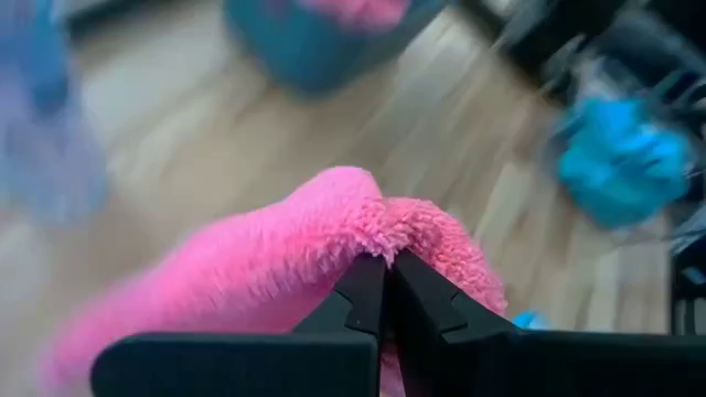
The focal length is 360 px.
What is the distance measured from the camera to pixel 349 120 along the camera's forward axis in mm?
392

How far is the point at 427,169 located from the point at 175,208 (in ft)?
0.869

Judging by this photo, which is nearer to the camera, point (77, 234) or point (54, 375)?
point (54, 375)

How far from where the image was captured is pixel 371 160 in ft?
1.260

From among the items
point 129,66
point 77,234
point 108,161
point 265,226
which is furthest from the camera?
point 129,66

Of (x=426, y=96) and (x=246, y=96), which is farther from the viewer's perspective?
(x=426, y=96)

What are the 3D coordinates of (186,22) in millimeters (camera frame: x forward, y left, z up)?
(352, 167, 178)

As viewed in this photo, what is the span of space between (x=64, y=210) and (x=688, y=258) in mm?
824

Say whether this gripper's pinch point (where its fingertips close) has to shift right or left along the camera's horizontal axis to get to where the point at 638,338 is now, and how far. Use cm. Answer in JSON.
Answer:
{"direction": "right", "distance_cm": 1.9}

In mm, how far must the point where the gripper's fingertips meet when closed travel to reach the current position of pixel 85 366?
229

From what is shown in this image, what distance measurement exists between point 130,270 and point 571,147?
547 mm

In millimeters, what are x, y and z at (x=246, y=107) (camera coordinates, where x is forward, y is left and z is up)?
(345, 105, 91)

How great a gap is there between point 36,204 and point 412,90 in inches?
15.25

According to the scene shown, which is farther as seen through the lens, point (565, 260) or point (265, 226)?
point (565, 260)

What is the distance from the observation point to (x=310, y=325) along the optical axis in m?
0.060

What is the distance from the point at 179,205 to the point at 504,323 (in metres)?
0.279

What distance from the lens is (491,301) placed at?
4.01 inches

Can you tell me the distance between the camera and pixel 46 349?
22.0 centimetres

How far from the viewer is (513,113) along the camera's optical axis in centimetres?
52.9

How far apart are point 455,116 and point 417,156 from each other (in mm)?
100

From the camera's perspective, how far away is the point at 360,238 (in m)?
0.091

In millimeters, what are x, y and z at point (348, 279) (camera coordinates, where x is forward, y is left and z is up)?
(80, 2, -17)

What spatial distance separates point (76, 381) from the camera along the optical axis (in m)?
0.220

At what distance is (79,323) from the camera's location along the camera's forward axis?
0.758ft

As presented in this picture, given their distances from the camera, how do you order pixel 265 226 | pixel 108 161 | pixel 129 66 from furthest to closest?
pixel 129 66
pixel 108 161
pixel 265 226

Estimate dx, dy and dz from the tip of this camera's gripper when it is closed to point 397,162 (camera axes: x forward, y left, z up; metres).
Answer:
(0.289, -0.037, 0.062)

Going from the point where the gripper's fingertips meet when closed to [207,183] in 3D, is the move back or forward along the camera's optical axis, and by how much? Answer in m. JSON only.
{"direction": "forward", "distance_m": 0.192}
